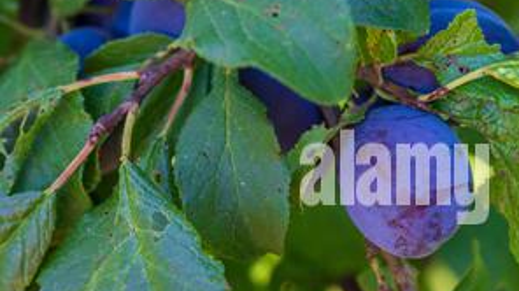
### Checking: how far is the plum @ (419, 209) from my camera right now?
0.518 meters

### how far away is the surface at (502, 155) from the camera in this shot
0.528 meters

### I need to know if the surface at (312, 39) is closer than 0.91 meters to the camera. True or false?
true

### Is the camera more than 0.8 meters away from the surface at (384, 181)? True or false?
false

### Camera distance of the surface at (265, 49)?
0.476 meters

